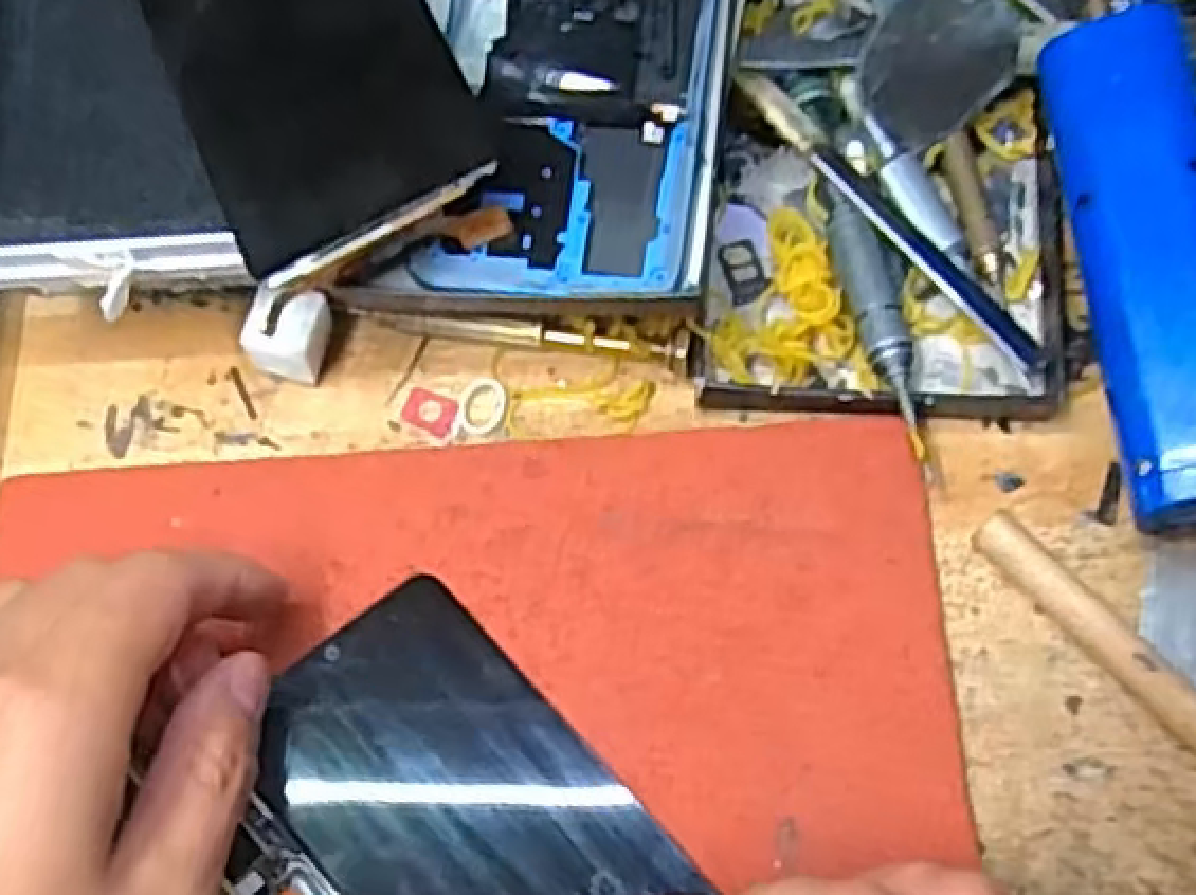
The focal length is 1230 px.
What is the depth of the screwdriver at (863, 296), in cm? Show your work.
Opposite edges: (802, 84), (927, 463)
Actual size across the line of sight ≈ 10.7 cm
Size in the image = sqrt((927 - 802)^2 + (463 - 84)^2) = 399 px
Distance = focal length * actual size / size in the image = 1230 * 10.7 / 399 = 33.0 cm
